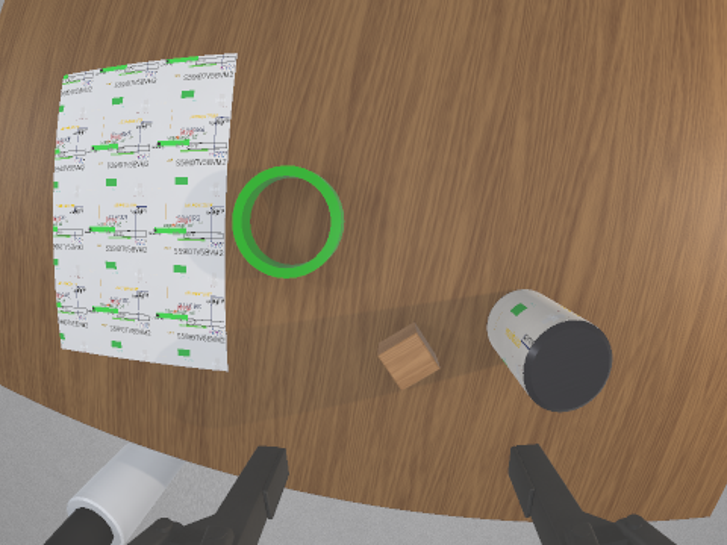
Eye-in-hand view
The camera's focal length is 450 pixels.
- pixel (671,527) camera depth: 42.5in
- the can @ (550,350) vs the cube @ (408,356) closest: the can
- pixel (447,457) depth: 16.1in
- pixel (24,479) camera distance: 46.9in
